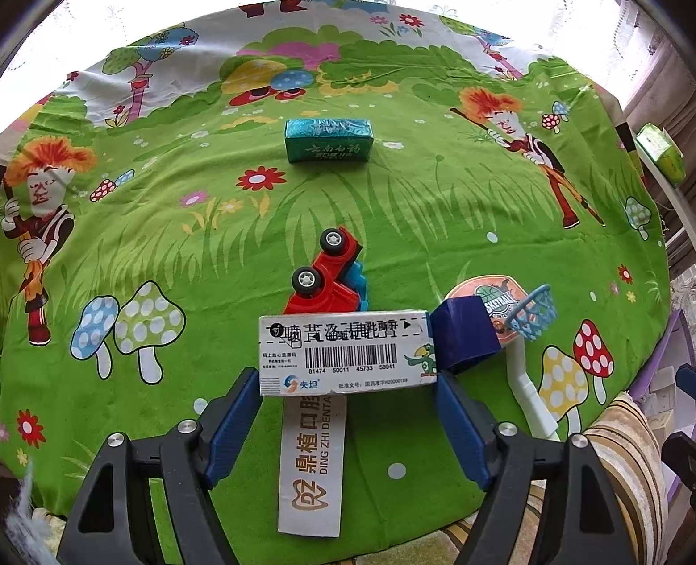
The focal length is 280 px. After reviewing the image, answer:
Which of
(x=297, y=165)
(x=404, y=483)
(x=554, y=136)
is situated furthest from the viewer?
(x=554, y=136)

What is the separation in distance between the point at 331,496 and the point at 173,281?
0.522 feet

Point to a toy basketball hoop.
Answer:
[521,320]

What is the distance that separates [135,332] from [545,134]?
0.521 metres

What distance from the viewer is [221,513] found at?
0.318 feet

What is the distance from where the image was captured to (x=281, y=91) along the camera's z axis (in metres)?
0.285

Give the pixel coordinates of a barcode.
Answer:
[344, 353]

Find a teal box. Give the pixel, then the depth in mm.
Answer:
(329, 139), 196 mm

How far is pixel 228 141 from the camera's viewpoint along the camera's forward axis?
9.25 inches

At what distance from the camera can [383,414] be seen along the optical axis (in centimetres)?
13.3

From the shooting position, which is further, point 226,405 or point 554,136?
point 554,136

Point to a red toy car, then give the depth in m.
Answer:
(329, 275), 0.133 m

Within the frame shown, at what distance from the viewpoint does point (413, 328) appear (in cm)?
11.4

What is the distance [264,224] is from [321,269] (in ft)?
0.254

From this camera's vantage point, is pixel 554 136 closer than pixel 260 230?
No

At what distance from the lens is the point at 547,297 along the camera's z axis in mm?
117

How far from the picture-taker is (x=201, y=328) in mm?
146

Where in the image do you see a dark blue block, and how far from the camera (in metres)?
(465,338), 0.106 metres

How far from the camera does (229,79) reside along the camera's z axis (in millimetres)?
271

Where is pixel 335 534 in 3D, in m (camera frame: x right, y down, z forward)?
(-0.005, 0.118, 0.088)

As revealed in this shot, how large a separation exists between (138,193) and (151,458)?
244 millimetres

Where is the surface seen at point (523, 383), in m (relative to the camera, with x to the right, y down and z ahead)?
(0.106, 0.059, 0.133)

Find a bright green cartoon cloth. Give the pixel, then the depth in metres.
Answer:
(440, 213), 0.200 metres
